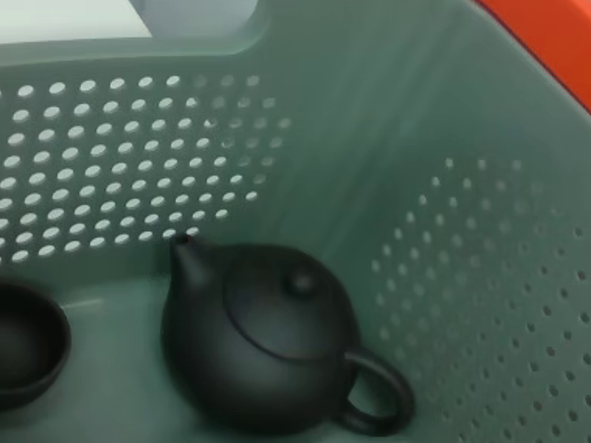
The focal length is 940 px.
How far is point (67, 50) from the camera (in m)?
0.295
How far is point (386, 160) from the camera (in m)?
0.368
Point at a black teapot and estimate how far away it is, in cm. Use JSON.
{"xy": [263, 348], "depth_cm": 34.9}
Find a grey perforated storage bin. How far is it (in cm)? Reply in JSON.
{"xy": [425, 115], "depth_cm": 35.0}
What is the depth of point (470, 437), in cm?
36.6
